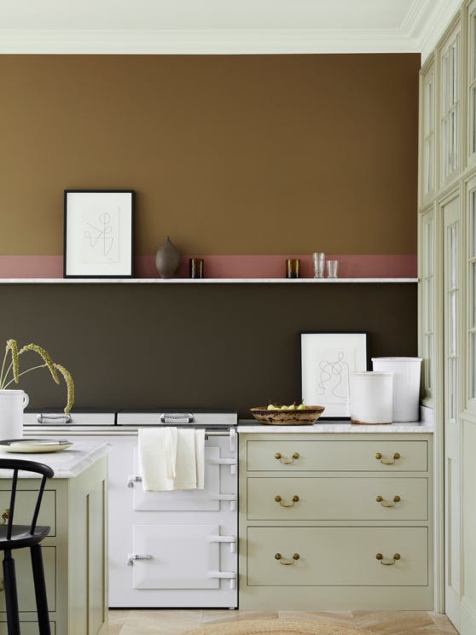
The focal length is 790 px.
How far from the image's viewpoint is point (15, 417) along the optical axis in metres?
3.15

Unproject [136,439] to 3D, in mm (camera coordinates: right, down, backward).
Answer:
(-572, 682, -4422)

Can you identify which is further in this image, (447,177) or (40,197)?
(40,197)

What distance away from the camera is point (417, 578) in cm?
430

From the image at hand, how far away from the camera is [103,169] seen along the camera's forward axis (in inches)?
196

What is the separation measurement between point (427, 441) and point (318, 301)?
1127mm

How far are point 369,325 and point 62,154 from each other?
222 centimetres

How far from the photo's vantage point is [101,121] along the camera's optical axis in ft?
16.4

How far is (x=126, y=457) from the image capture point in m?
4.39

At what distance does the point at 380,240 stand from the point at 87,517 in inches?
107

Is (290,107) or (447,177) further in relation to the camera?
(290,107)

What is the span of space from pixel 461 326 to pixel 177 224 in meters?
1.97

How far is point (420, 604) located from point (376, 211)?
7.66 feet

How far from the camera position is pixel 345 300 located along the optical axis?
496 centimetres

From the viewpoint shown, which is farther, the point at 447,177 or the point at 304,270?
the point at 304,270

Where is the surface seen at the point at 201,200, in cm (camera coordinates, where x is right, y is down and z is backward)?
(-23, -74, -499)

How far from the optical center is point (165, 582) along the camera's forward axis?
14.2 ft

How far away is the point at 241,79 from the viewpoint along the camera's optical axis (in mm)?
4996

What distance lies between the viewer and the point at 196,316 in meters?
4.96

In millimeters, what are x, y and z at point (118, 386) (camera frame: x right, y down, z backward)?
(-751, 430, -4941)

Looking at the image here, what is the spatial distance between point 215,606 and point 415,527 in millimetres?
1176
